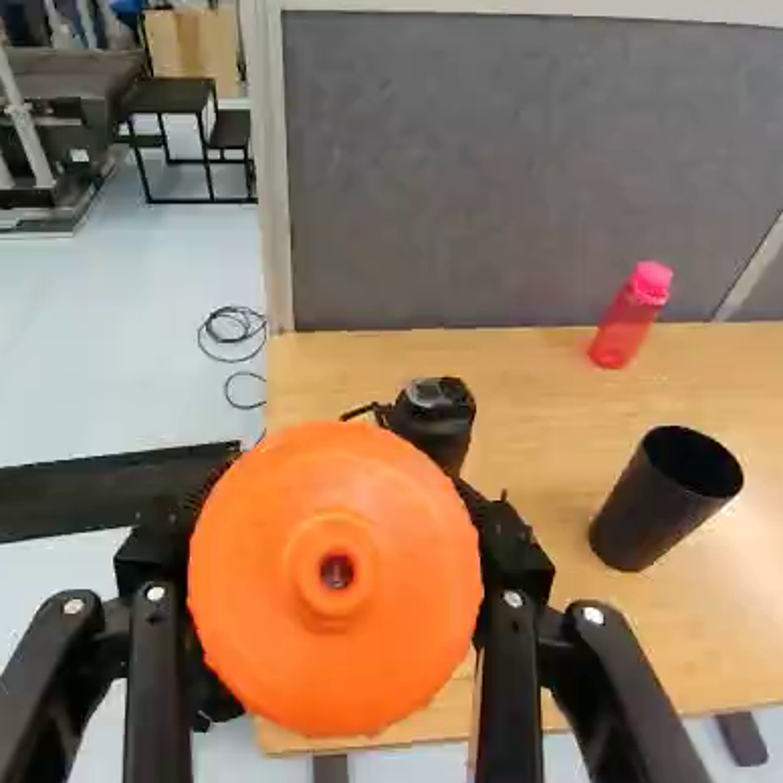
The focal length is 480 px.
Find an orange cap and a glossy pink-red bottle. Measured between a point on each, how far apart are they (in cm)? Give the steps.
Orange cap: at (336, 562), depth ≈ 10.1 cm
Glossy pink-red bottle: at (634, 309), depth ≈ 71.0 cm
Offset across the image ≈ 47.3 cm
Depth offset = 71.0 - 10.1 = 60.9 cm
Distance = sqrt(offset across the image^2 + depth offset^2) = sqrt(47.3^2 + 60.9^2) = 77.1 cm
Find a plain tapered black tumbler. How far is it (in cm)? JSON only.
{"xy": [681, 493], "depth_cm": 43.4}
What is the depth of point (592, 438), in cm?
68.7
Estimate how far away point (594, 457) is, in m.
0.664
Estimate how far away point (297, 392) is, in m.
0.738
